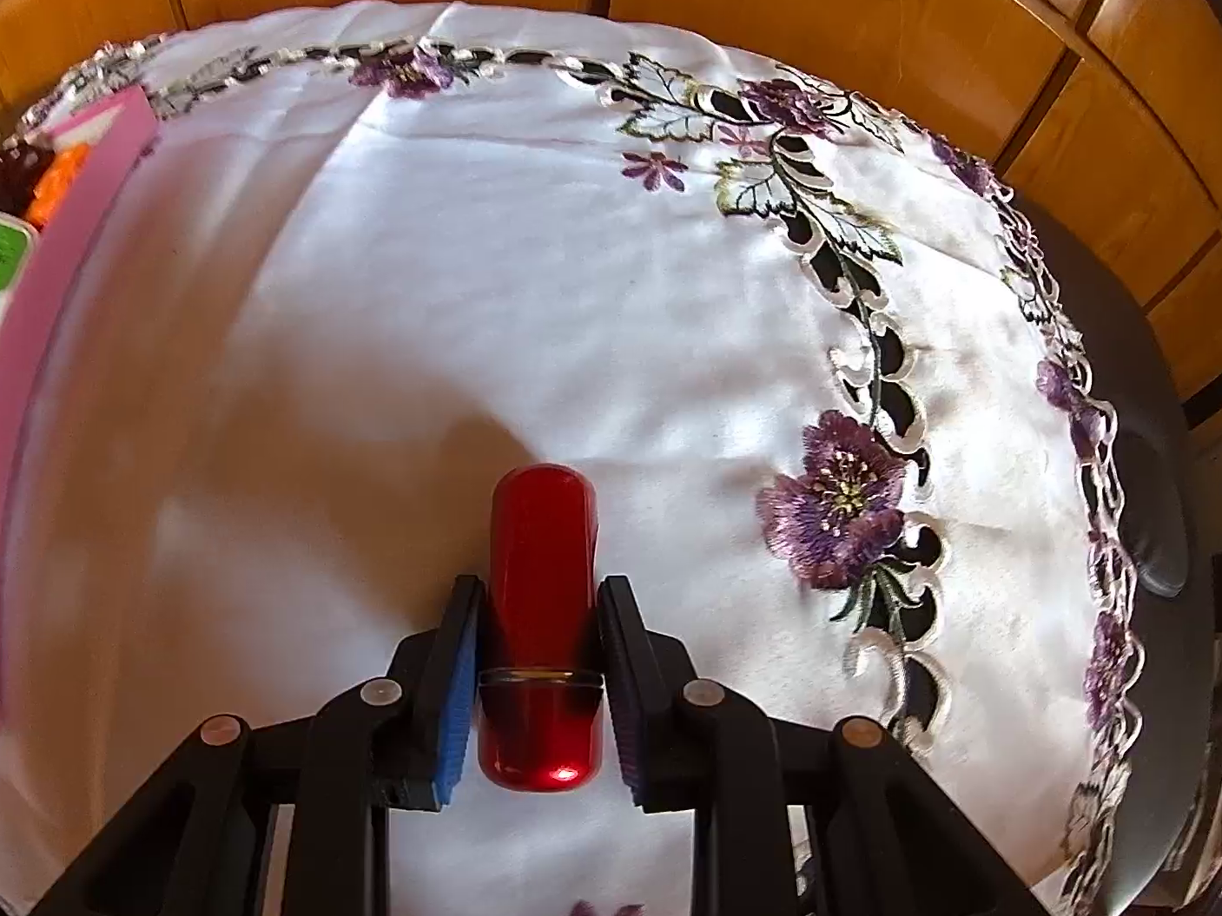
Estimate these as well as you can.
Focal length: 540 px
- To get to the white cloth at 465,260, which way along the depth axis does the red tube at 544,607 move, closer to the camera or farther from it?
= farther
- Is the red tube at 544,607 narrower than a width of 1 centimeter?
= No.
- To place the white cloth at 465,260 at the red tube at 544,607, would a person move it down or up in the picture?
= down
